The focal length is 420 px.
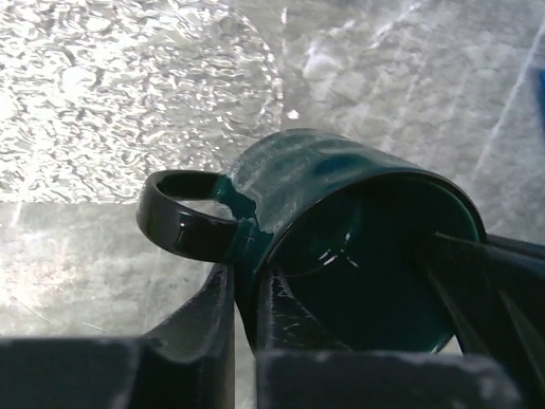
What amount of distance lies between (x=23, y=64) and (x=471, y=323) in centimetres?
23.4

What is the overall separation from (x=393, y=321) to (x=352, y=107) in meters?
0.14

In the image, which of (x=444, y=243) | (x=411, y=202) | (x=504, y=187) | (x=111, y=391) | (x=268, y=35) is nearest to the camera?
(x=111, y=391)

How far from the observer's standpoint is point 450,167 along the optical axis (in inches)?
11.30

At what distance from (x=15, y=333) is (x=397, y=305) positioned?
200 millimetres

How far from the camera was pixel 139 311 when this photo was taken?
0.24m

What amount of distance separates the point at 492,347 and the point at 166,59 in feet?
0.67

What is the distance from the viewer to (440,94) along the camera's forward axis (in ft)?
0.91

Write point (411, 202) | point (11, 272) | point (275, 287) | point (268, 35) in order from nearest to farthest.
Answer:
1. point (275, 287)
2. point (411, 202)
3. point (11, 272)
4. point (268, 35)

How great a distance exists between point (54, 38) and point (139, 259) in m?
0.12

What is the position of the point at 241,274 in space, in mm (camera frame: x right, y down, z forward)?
(-9, 21, 125)

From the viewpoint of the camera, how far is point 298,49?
0.25 meters

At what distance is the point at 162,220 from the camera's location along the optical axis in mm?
128

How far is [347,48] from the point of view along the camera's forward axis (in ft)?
0.84

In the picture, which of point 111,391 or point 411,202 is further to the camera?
point 411,202

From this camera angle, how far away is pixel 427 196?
0.527 ft

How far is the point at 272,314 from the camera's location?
0.300 feet

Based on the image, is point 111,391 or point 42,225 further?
point 42,225

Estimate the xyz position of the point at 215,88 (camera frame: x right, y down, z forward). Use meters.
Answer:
(-0.032, -0.066, 0.236)

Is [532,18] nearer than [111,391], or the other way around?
[111,391]

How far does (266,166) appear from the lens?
0.16 meters

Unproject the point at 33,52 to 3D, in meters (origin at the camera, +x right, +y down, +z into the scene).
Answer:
(-0.120, -0.077, 0.209)

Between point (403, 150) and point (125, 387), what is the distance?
26.7 cm
